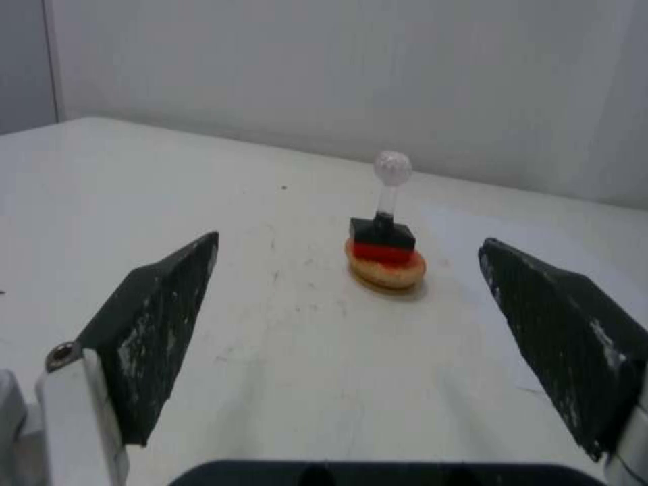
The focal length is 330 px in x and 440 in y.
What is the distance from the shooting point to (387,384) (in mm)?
193

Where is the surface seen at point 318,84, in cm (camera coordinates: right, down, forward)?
(-0.9, -19.5, 53.6)

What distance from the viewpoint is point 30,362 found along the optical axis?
0.569 feet

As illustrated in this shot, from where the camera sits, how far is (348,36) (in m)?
0.516

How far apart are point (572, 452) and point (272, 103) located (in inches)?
20.01

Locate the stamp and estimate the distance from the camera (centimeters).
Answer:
(383, 230), 29.1 centimeters

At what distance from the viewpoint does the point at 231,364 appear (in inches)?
7.51

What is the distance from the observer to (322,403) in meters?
0.176

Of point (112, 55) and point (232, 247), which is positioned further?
point (112, 55)

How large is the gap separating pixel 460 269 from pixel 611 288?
6.42 inches

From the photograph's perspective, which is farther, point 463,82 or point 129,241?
point 463,82

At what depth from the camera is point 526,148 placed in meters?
0.561

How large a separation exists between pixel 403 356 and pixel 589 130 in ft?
1.848

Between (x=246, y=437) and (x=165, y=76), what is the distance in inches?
21.17

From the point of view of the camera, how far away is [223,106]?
0.558 metres

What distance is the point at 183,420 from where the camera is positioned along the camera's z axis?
0.516 ft

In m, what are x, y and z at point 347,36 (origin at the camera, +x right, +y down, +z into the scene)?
(0.036, -0.244, 0.516)

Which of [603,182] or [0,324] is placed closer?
[0,324]
